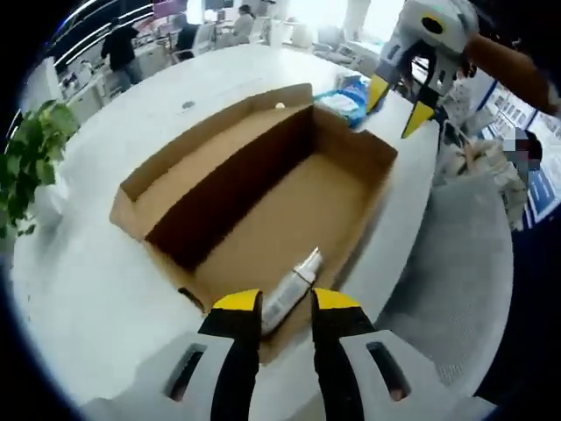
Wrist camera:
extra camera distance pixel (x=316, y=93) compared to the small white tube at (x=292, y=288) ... 0.27 metres
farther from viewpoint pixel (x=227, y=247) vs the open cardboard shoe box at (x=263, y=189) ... The open cardboard shoe box at (x=263, y=189)
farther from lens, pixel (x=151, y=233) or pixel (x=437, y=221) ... Pixel (x=437, y=221)
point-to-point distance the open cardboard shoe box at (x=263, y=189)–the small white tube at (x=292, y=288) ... 0.15 metres
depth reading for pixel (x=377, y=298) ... 0.21 metres
